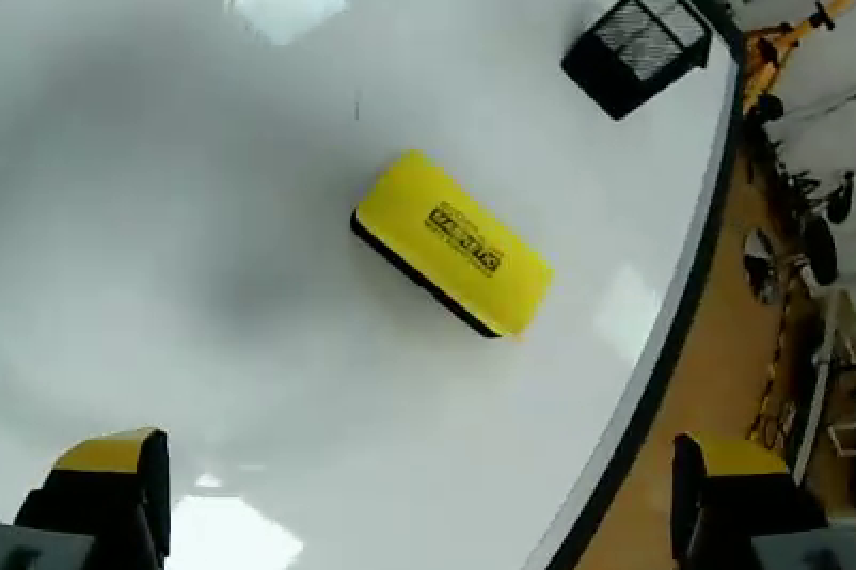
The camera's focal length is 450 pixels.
range to the yellow eraser at <417, 214>: 23 centimeters
max dimension of the yellow eraser at <417, 214>: 11 centimeters
